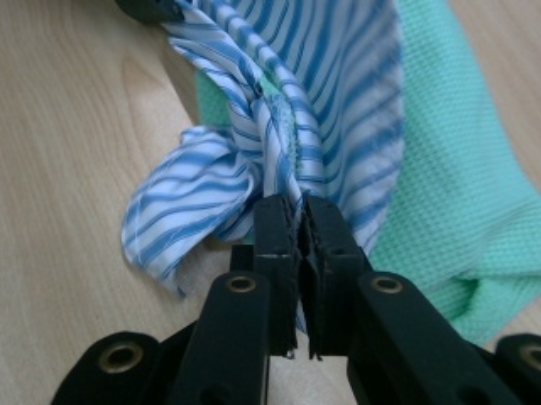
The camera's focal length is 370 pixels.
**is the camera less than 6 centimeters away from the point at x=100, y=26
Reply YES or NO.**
NO

